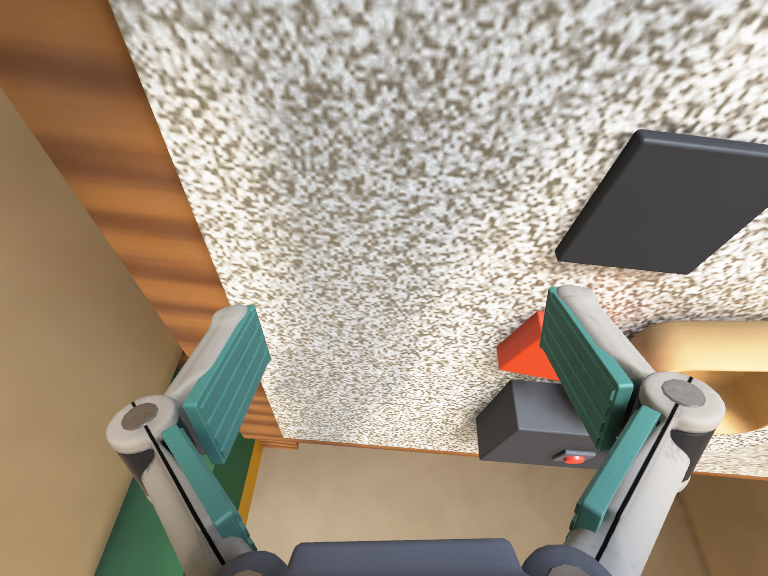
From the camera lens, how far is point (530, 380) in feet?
1.239

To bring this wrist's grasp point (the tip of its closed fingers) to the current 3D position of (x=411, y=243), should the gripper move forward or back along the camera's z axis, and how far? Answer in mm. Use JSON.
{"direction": "forward", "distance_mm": 96}

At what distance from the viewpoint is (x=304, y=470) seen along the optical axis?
2.845 m

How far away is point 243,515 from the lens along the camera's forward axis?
99.4 cm

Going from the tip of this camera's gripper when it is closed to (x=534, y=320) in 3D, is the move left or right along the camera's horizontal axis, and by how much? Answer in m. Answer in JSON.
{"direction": "right", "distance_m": 0.102}

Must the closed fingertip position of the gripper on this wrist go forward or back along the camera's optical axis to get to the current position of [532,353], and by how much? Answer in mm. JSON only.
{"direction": "forward", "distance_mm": 151}

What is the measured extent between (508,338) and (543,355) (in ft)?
0.097

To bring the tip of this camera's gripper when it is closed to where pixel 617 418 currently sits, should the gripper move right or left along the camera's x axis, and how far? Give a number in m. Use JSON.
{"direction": "right", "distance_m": 0.051}

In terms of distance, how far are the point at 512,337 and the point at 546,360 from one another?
2.9cm

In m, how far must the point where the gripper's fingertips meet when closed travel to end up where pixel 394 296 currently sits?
0.141

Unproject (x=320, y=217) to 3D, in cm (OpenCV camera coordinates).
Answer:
(-3.5, -3.9, 21.8)

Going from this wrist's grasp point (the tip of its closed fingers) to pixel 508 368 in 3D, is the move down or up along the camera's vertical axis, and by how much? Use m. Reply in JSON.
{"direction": "down", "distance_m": 0.051}

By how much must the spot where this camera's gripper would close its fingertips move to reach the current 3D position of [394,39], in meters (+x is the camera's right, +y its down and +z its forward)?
(-0.002, -0.104, 0.008)

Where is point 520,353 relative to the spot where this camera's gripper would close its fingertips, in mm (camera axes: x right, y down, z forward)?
(95, 36, 154)

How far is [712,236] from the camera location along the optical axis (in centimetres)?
20.3

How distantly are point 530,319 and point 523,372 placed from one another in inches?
2.11

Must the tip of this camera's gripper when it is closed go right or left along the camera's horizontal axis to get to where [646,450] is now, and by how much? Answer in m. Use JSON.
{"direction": "right", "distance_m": 0.045}

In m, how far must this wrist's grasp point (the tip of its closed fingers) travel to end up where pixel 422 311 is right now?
0.156

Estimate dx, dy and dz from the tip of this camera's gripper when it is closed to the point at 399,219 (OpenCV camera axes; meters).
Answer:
(0.003, -0.050, 0.081)

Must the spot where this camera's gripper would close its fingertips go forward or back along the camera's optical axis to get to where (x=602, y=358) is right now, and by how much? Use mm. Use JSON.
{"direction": "back", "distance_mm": 39}
